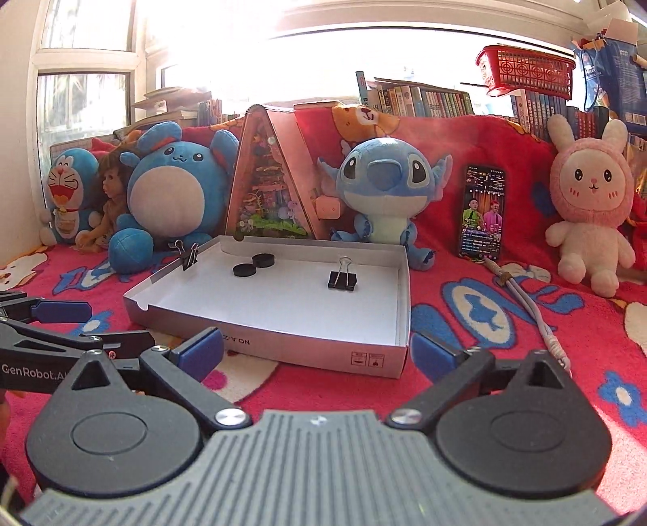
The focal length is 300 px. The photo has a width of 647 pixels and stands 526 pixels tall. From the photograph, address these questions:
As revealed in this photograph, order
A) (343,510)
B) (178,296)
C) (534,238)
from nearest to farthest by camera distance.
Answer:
(343,510) < (178,296) < (534,238)

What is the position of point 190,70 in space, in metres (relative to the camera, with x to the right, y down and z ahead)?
(-0.415, -0.600, 0.768)

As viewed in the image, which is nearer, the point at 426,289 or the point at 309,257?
the point at 426,289

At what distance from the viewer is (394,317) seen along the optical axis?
314mm

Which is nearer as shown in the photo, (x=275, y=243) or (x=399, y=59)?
(x=275, y=243)

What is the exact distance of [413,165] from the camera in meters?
0.395

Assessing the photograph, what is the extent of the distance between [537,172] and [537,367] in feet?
1.694

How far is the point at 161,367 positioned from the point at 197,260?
15.00 inches

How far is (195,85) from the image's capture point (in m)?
0.572

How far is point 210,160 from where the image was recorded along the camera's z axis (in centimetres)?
48.8

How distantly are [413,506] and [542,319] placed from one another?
32.8 centimetres

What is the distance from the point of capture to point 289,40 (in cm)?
65.8

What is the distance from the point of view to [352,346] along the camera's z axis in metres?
0.226

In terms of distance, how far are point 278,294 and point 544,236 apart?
0.454 m

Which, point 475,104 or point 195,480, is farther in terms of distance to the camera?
point 475,104

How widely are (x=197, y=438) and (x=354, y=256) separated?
39.7 cm

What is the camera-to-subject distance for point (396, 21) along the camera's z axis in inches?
21.67

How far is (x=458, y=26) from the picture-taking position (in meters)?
0.507

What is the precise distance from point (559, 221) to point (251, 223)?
21.44 inches

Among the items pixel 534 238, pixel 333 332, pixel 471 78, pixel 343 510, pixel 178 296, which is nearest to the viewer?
pixel 343 510

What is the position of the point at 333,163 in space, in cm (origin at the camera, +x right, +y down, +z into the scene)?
(2.5, -16.7, 52.0)

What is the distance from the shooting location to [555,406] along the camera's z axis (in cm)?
4.7

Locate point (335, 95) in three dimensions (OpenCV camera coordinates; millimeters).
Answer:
(39, -407, 680)
